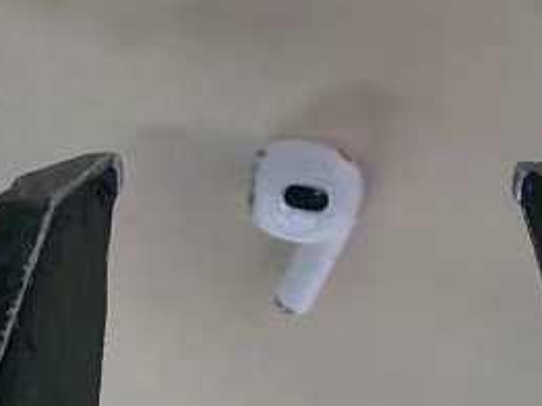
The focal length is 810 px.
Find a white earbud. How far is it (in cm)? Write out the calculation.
Pixel: (307, 187)
Endpoints: (259, 226), (352, 226)
Apparent span = 352 - 259 = 93 px
True span: about 1.4 cm
Depth = focal length * true span / apparent span = 810 * 1.4 / 93 = 12.2 cm
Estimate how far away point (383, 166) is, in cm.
12.1
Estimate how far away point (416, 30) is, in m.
0.114
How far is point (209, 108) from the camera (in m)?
0.119
